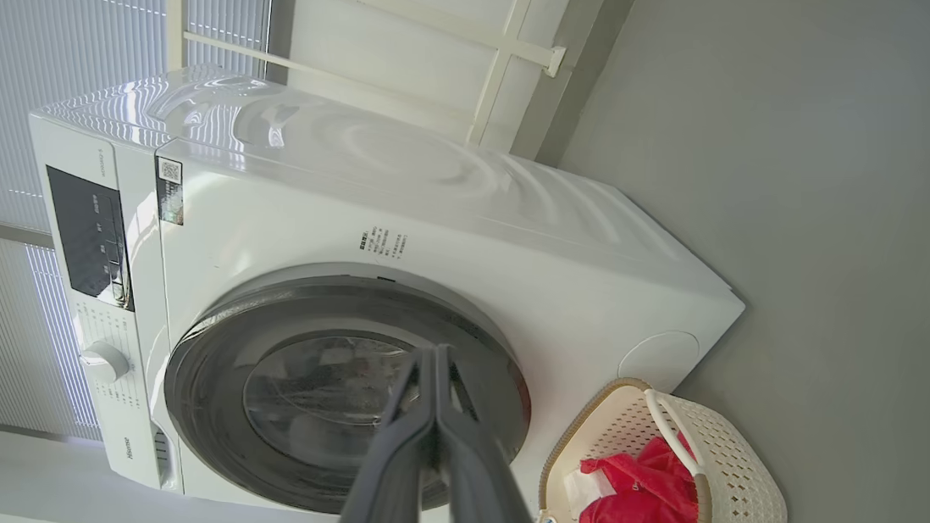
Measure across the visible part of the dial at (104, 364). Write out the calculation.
Real size ≈ 5.3 cm
Edge pixels: (90, 345), (116, 380)
Apparent size = √((116 − 90)² + (380 − 345)²) = 44 px
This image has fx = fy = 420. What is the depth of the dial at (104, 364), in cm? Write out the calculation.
Depth = focal length × real size ÷ apparent size = 420 × 5.3 ÷ 44 = 50.6 cm
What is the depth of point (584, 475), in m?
0.585
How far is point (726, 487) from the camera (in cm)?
35.5
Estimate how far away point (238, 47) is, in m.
1.059
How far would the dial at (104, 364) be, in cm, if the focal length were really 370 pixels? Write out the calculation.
Depth = focal length × real size ÷ apparent size = 370 × 5.3 ÷ 44 = 44.6 cm
